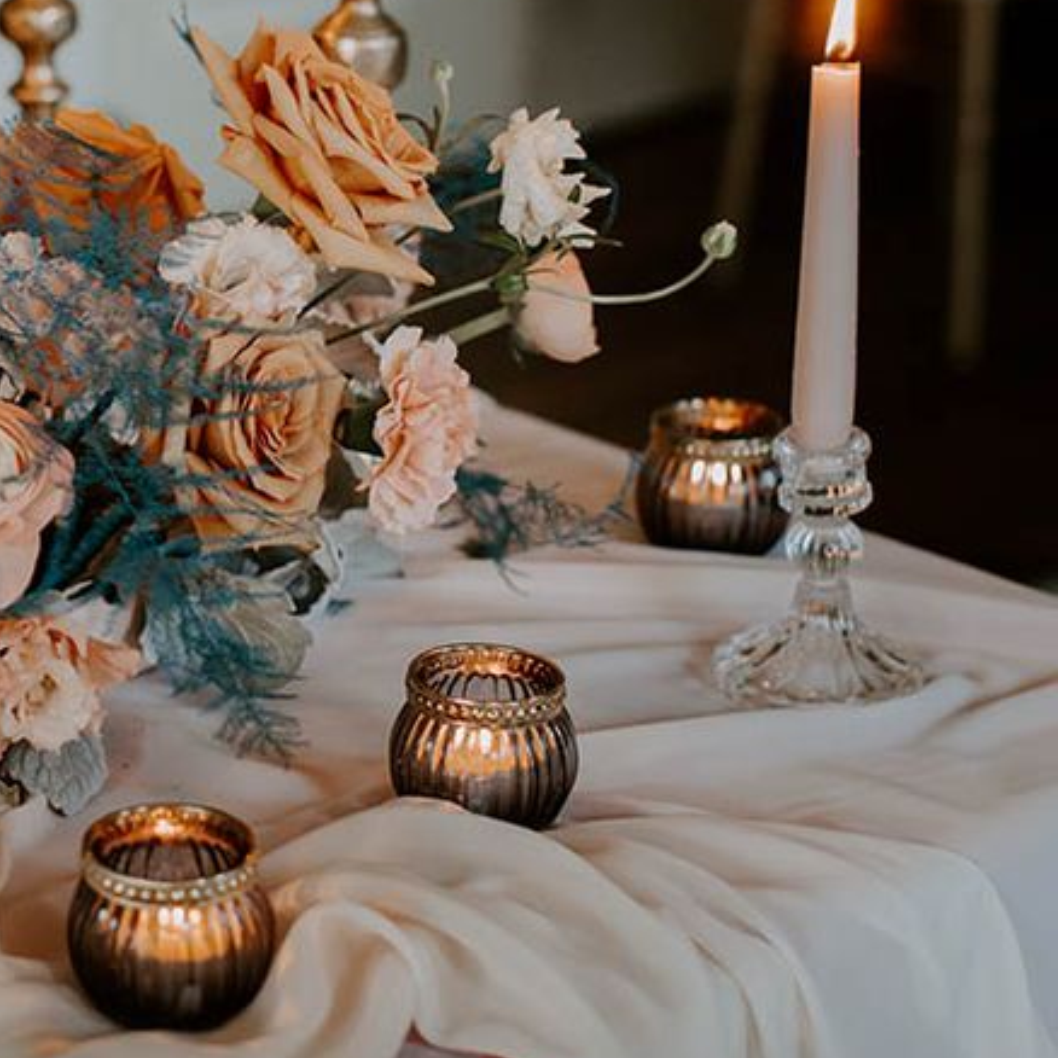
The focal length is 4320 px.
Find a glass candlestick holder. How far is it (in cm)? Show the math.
Position in the image: (820, 597)
Edge pixels: (810, 701), (853, 428)
Size in pixels = √((853 - 810)² + (701 - 428)²) = 276 px
Actual size ≈ 10.4 cm
Depth = focal length × actual size / size in pixels = 4320 × 10.4 / 276 = 162.8 cm
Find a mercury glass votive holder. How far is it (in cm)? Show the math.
Position in the image: (170, 916)
Edge pixels: (160, 803), (184, 1030)
Size in pixels = √((184 - 160)² + (1030 - 803)²) = 228 px
Actual size ≈ 7.4 cm
Depth = focal length × actual size / size in pixels = 4320 × 7.4 / 228 = 140.2 cm
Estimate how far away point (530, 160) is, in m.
1.58
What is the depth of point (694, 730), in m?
1.59
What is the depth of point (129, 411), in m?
1.51
